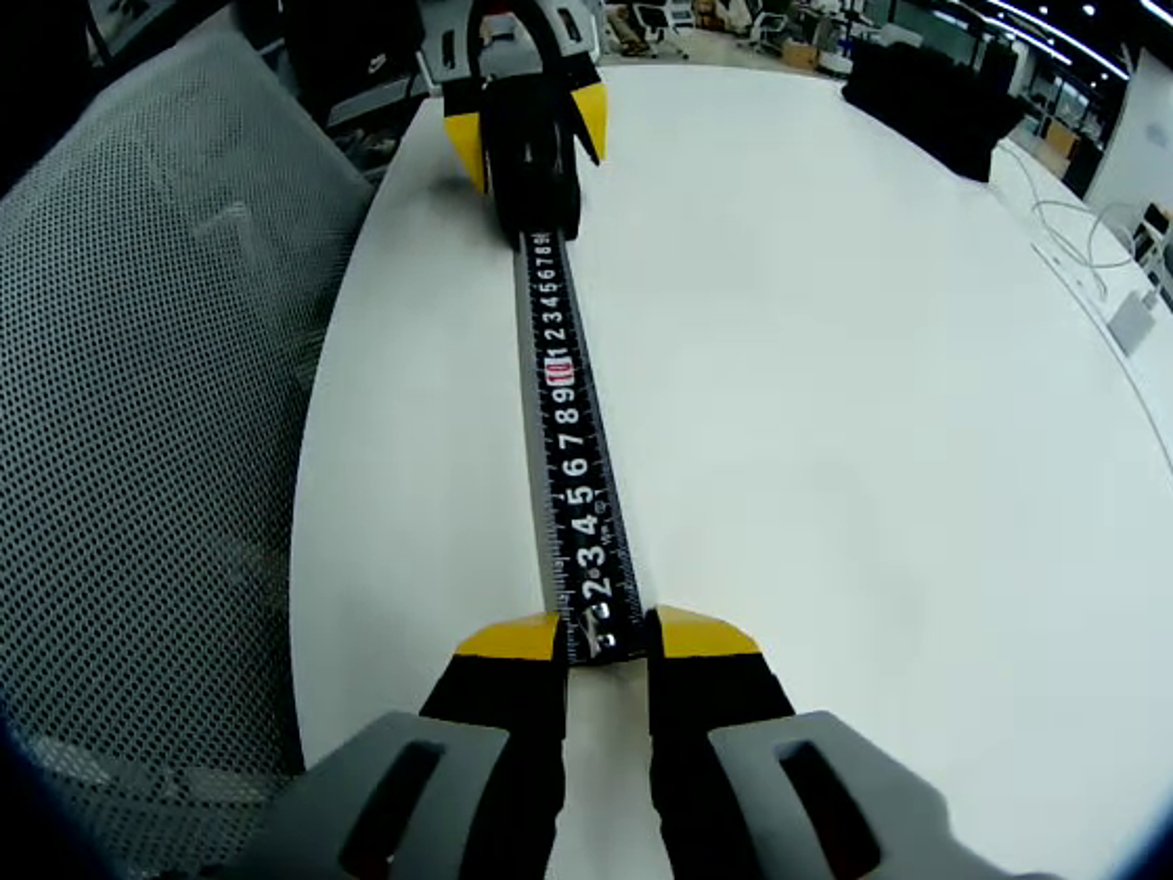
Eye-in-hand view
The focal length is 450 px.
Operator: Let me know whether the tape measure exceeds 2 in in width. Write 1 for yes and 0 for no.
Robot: 0
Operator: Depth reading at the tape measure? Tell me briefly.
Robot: The camera sees the tape measure at a depth of 5.3 in.
